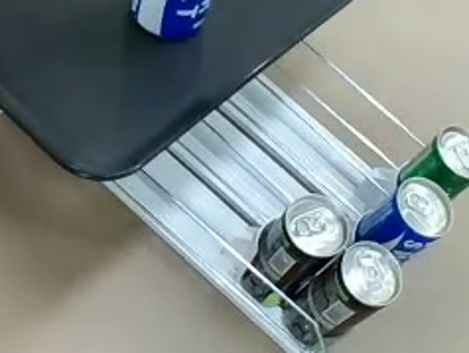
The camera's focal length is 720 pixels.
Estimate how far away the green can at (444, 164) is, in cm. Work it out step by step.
Physical size: about 4.8 cm
Edge pixels: (425, 145), (466, 186)
Size in the image = sqrt((466 - 425)^2 + (186 - 145)^2) = 58 px
Distance = focal length * physical size / size in the image = 720 * 4.8 / 58 = 59.6 cm
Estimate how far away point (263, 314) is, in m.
0.61
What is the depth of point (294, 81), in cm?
74.7
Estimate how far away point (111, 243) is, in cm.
61.5
